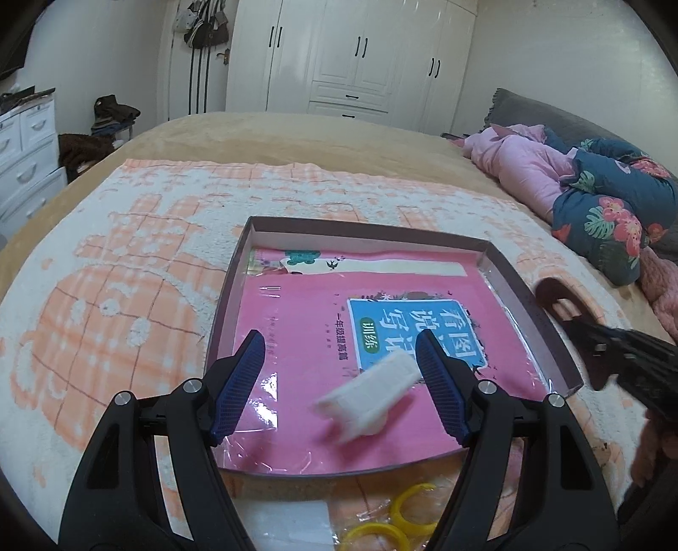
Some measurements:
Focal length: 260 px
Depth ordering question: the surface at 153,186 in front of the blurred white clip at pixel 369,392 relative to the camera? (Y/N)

N

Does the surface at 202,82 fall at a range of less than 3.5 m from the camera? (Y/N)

Y

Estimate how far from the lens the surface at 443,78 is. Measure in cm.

202.7 cm

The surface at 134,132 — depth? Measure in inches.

68.9 in

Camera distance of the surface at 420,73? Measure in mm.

1989 mm

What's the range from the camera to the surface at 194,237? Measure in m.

0.262 m

